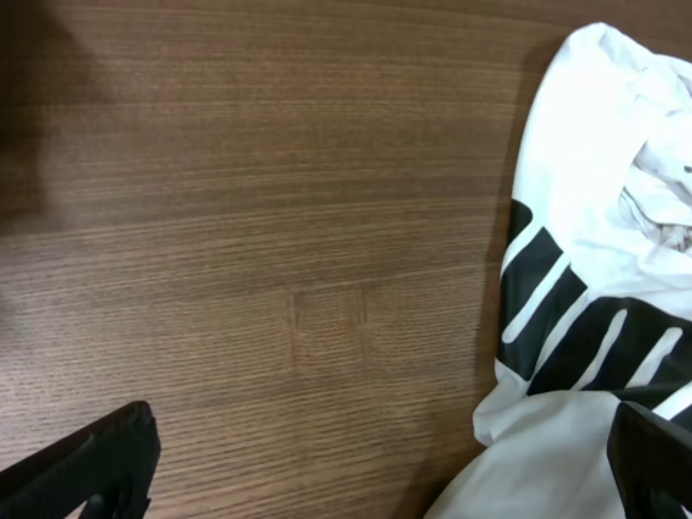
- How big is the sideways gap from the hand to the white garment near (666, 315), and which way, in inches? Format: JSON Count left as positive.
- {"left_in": -6.0}
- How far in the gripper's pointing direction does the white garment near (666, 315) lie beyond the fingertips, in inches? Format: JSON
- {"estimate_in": 5.7}
